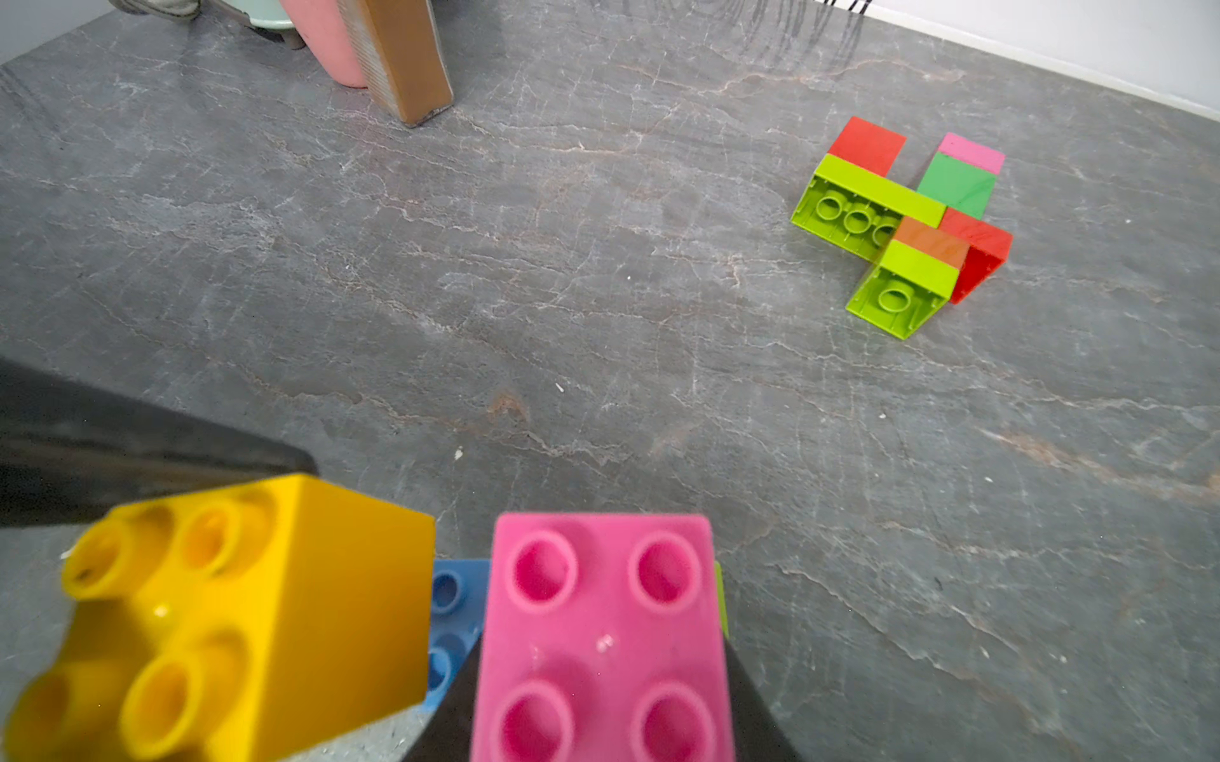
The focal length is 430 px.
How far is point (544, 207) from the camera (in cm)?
25.5
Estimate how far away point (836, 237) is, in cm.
24.3
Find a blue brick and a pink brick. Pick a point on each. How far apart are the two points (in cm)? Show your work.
Blue brick: at (453, 613), depth: about 10.4 cm
Pink brick: at (600, 634), depth: about 5.4 cm
Difference across the image: about 4.3 cm
Depth difference = 10.4 - 5.4 = 5.0 cm
Straight-line distance = sqrt(difference across the image^2 + depth difference^2) = sqrt(4.3^2 + 5.0^2) = 6.6 cm
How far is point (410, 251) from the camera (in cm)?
23.8
